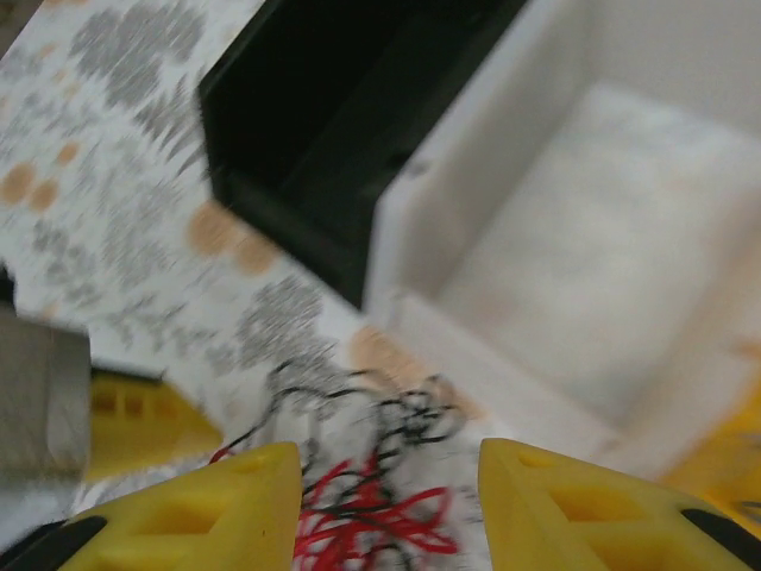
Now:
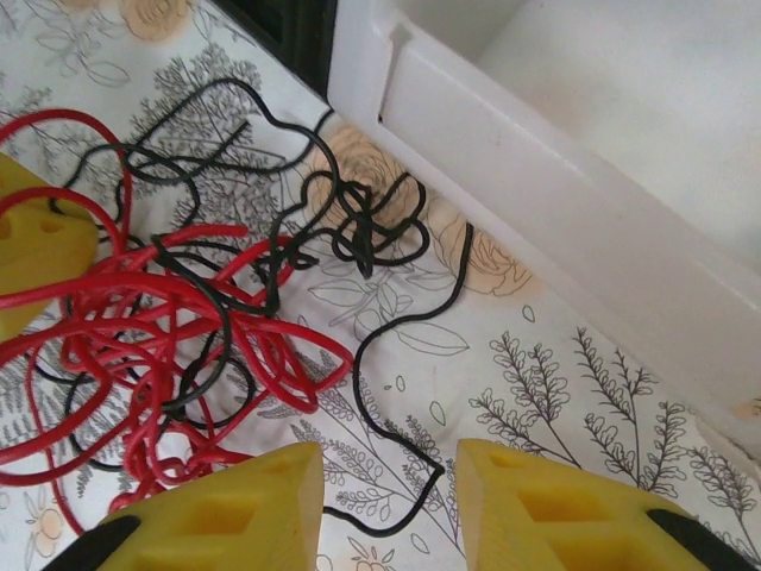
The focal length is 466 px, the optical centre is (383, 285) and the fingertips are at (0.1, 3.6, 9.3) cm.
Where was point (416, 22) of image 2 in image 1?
[408, 286]
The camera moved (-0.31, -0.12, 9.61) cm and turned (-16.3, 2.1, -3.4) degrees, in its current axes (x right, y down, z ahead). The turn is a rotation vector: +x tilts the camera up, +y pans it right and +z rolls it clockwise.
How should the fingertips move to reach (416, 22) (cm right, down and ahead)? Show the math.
Same point in image 1: (408, 286)
Lens distortion: small
Without the rotation = (408, 286) rotated by (16.3, -2.1, 3.4) degrees = (395, 151)
Parallax in y = 151 - 22 = 129 px
Pixels from centre = 151 - 285 = -134 px
Depth = (focal length × move down - pixels from centre × move ahead) / parallax = (466 × (-0.12) - (-134) × 9.61) / 129 = (-55.92 - (-1287.74)) / 129 = 1231.82 / 129 = 9.5 cm
Right of the camera = (x - centre x) × depth / focal length = (416 - 383) × 9.5 / 466 = 0.7 cm
Down from the camera = (y - centre y) × depth / focal length = (22 - 285) × 9.5 / 466 = -5.4 cm
Offset = (right, down, depth) - fingertips = (0.7, -5.4, 9.5) - (0.1, 3.6, 9.3) = (0.6, -9.0, 0.2) cm
Between the fingers? no
